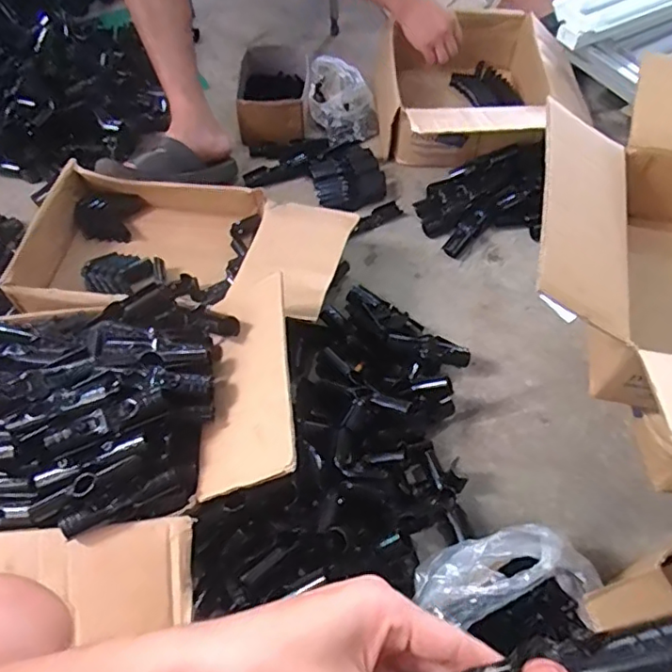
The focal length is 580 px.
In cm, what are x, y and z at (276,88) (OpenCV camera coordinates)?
(-13.1, -54.3, 127.0)

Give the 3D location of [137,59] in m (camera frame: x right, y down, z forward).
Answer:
(-0.426, -0.594, 1.247)

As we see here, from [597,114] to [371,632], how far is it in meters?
1.221

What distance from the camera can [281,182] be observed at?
1.104 m

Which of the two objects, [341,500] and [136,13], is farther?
[136,13]

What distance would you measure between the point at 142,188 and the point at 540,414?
730 millimetres

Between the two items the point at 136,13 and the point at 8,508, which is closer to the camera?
the point at 8,508

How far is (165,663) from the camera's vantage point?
0.844 feet

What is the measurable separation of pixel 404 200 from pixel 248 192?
1.021 feet

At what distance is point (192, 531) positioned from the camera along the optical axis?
25.54 inches

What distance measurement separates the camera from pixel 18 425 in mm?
638

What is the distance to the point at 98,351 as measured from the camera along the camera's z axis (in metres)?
0.705

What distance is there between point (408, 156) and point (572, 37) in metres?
0.376

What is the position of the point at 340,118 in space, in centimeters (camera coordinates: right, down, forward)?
(0.9, -44.5, 118.6)

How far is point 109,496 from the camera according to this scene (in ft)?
2.061

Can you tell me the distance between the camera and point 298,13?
1423 mm

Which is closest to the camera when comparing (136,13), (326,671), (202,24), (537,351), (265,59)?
(326,671)

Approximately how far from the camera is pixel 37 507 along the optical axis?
0.630m

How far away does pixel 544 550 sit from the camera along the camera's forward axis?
0.631 meters

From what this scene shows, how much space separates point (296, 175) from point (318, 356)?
407mm

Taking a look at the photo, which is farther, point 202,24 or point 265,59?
point 202,24

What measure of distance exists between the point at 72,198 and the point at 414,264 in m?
0.585

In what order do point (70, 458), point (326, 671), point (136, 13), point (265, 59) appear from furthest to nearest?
point (265, 59) > point (136, 13) > point (70, 458) > point (326, 671)
